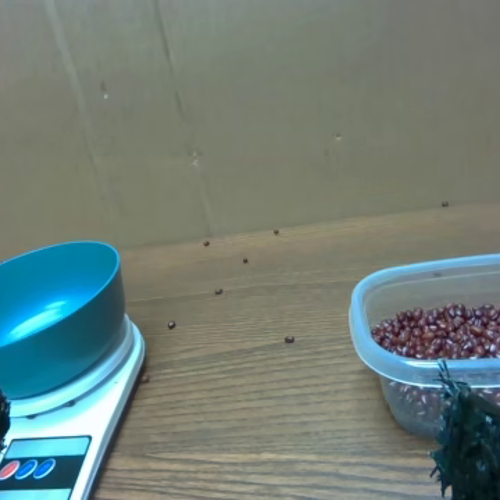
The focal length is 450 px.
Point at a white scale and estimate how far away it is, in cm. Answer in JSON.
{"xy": [63, 421], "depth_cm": 34.2}
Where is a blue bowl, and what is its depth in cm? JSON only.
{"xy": [29, 296], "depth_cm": 44.9}
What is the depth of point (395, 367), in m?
0.252
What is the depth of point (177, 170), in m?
0.623
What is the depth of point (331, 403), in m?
0.331
